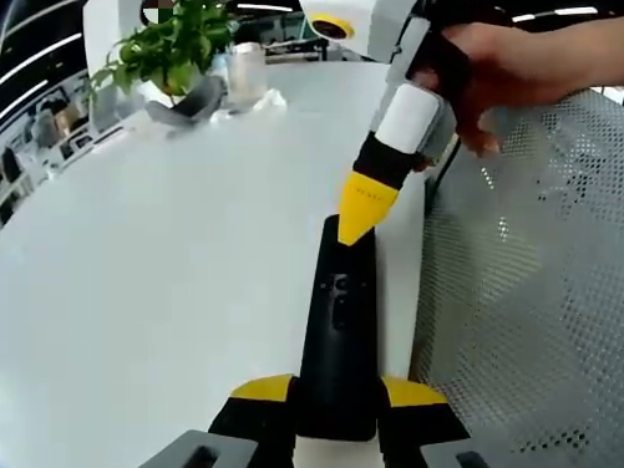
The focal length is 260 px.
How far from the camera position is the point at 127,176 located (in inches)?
13.41

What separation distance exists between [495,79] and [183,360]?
0.785 feet

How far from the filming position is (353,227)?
5.59 inches

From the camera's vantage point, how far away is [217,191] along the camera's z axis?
264mm

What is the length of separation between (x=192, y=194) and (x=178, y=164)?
0.104 m

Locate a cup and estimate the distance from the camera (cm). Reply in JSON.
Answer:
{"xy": [247, 69], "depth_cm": 43.9}

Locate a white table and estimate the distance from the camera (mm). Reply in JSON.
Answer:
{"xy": [155, 263], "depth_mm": 195}

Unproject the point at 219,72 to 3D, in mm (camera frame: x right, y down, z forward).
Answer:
(-214, -357, 482)

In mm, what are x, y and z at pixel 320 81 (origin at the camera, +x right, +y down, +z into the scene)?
(14, -433, 658)

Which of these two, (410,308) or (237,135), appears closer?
(410,308)

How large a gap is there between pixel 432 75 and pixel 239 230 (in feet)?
0.582

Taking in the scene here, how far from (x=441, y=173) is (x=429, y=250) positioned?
0.283ft

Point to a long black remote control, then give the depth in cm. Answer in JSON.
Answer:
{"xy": [338, 324], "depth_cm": 12.6}

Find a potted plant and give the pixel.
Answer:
(172, 44)

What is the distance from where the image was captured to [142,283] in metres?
0.180

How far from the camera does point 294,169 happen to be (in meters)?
0.277

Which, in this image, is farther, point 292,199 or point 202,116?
point 202,116

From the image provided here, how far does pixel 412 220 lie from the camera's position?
0.651 feet

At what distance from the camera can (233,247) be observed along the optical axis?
19.9 centimetres

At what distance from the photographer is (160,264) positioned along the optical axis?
0.635ft

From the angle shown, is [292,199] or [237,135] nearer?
[292,199]
